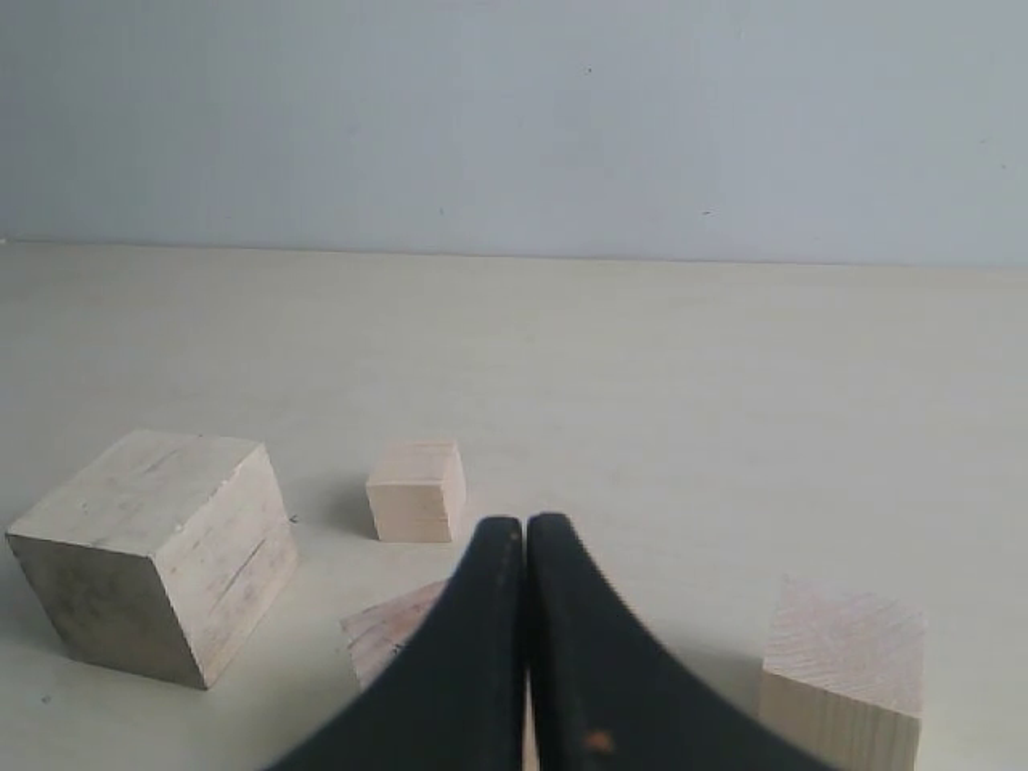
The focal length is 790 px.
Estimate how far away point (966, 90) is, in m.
0.57
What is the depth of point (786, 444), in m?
0.46
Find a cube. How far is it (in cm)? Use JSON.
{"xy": [155, 561], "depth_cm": 31.2}
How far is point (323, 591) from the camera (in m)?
0.39
